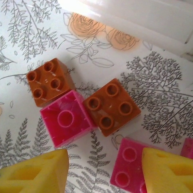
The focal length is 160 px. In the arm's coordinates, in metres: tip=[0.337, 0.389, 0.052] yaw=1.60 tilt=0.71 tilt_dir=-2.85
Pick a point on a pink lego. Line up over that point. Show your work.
Pink lego: pixel (128, 171)
Spot straight below the gripper: (114, 150)
Error right in the picture ~ 0.012 m
Error up in the picture ~ -0.010 m
Picture right, in the arm's axes = (cos(yaw), sin(yaw)) = (cos(1.60), sin(1.60)) = (-0.029, 1.000)
Picture up, in the arm's axes = (-sin(yaw), cos(yaw)) = (-1.000, -0.029)
Move = error right * picture right + error up * picture up = 0.012 * (-0.029, 1.000) + (-0.010) * (-1.000, -0.029) = (0.010, 0.012) m
New position = tip + move = (0.337, 0.389) + (0.010, 0.012) = (0.347, 0.401) m
Distance to move = sqrt(0.010**2 + 0.012**2) = 0.016 m
Lined up before the move (within 0.02 m)? 0.016 < 0.02, so yes
